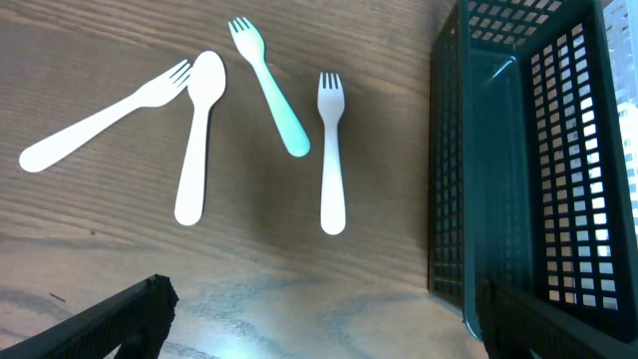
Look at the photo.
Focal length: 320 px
The range from the camera to the surface at (302,156) is 301 millimeters.
The surface at (493,291) and the surface at (91,231) differ in depth, and the closer of them is the surface at (493,291).
Of the surface at (299,335) and the surface at (429,171), the more distant from the viewpoint is the surface at (429,171).
From the lens, the surface at (449,210) is about 256 millimeters away.
The surface at (270,25) appears at a camera distance of 331 millimeters.
The segment joining the surface at (429,171) and the surface at (270,25) has a length of 217 millimeters.
